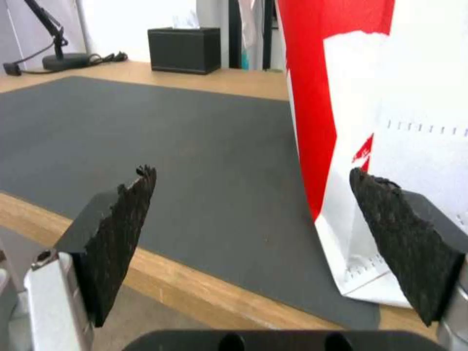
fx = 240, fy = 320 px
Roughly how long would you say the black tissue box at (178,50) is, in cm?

22.9 cm

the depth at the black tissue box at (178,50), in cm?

73.2 cm

